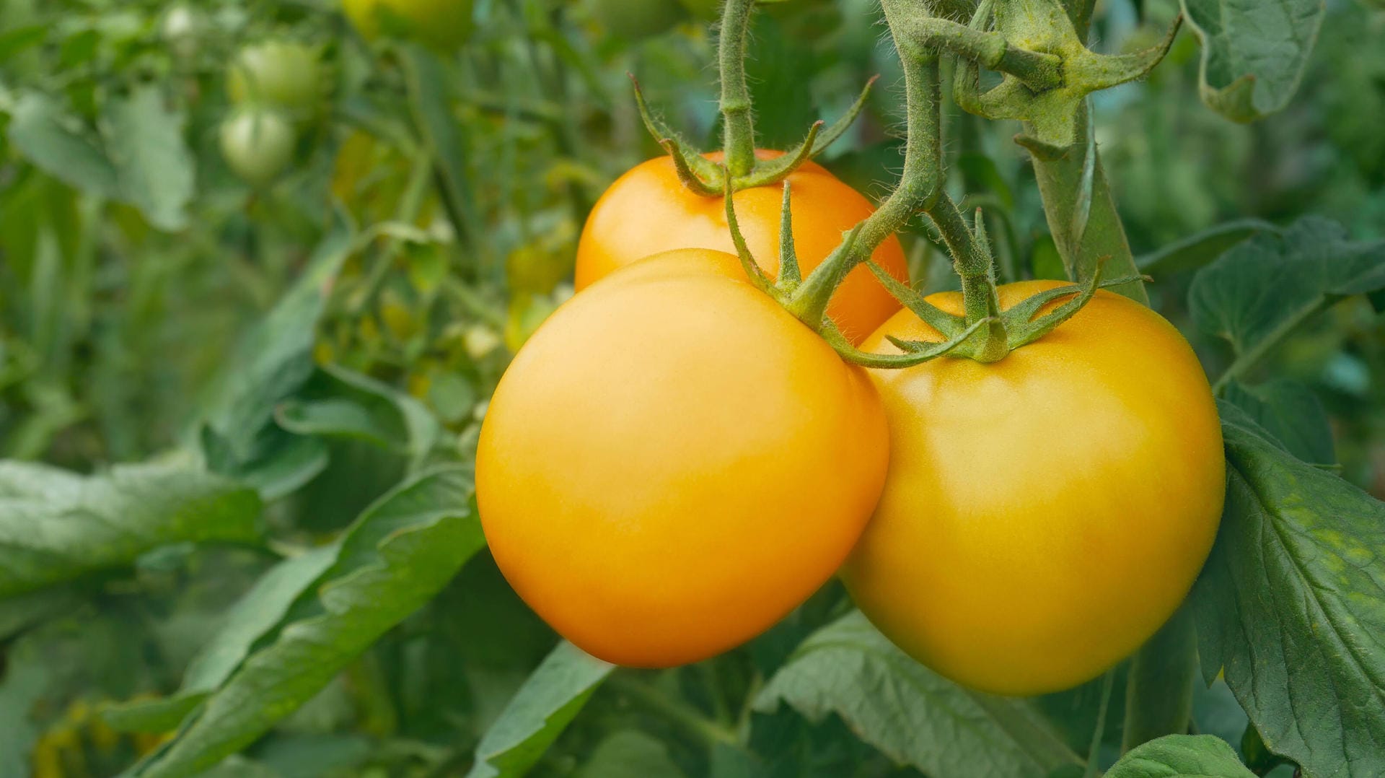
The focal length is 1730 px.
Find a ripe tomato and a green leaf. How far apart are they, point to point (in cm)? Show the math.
Ripe tomato: at (676, 462), depth ~ 30.3 cm
Green leaf: at (276, 355), depth ~ 51.5 cm
Difference in the image plane ~ 12.3 cm
Depth difference = 51.5 - 30.3 = 21.2 cm
Total distance = sqrt(difference in the image plane**2 + depth difference**2) = sqrt(12.3**2 + 21.2**2) = 24.5 cm
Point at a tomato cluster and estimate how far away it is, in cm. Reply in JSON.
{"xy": [837, 458], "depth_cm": 30.8}
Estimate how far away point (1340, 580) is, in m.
0.32
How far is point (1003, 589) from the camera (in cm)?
31.7
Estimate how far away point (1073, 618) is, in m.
0.32
